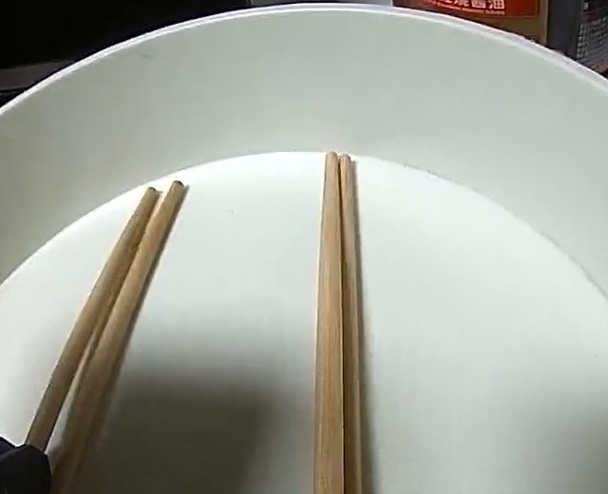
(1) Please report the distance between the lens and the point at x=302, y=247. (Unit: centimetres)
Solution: 19 cm
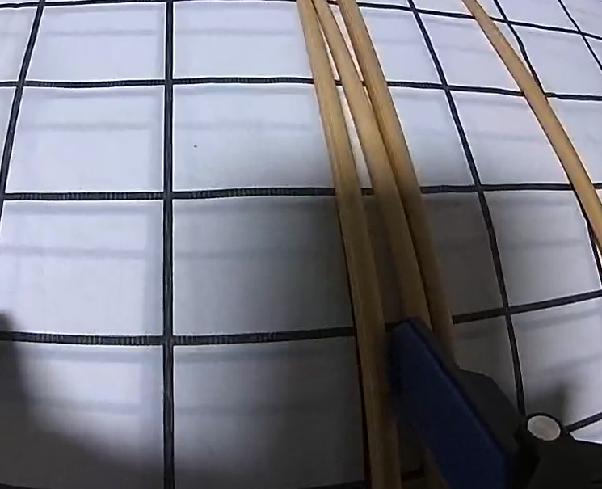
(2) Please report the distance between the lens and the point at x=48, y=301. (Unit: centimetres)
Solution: 11 cm
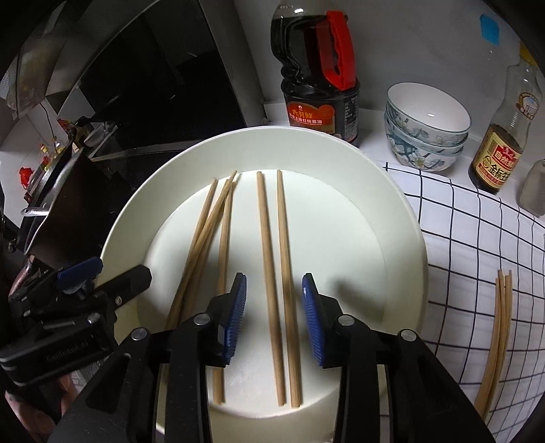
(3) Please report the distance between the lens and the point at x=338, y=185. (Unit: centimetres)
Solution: 21 cm
